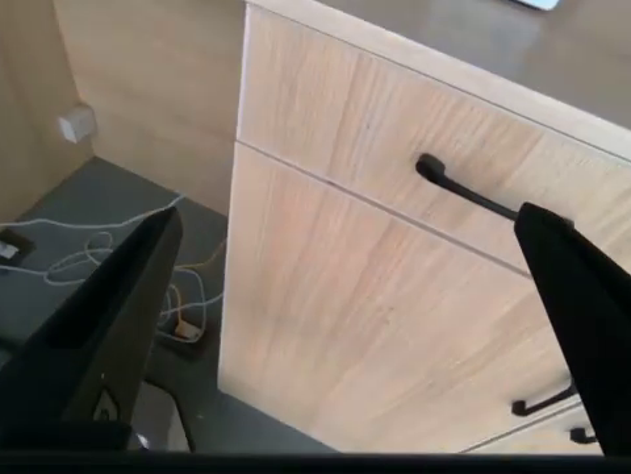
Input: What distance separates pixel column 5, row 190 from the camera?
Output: 120.2 cm
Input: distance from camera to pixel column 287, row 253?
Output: 51.4 cm
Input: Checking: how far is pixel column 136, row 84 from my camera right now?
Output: 111.0 cm
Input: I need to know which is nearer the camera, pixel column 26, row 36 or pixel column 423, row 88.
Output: Pixel column 423, row 88
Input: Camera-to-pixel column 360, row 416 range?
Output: 84.7 cm
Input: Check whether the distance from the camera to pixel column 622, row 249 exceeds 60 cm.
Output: No
